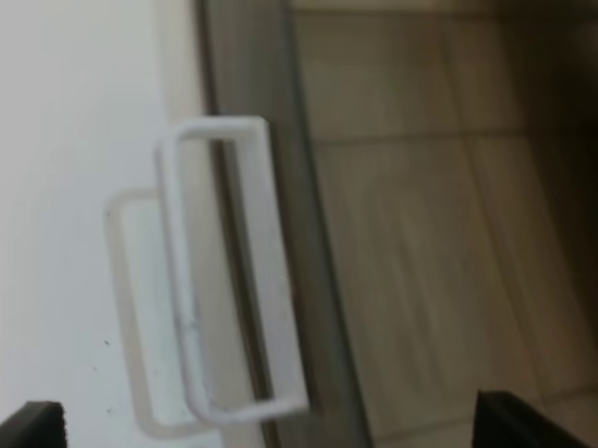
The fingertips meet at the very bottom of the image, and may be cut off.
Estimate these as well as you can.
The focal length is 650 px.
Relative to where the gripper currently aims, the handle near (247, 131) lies 0.4 cm left and 3.0 cm up.
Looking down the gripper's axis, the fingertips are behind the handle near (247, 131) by 13.0 cm.
